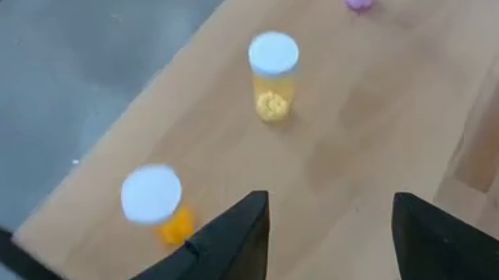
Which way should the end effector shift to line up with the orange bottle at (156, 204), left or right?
left

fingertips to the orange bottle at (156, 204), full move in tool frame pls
left: 73 mm, down: 33 mm, forward: 65 mm

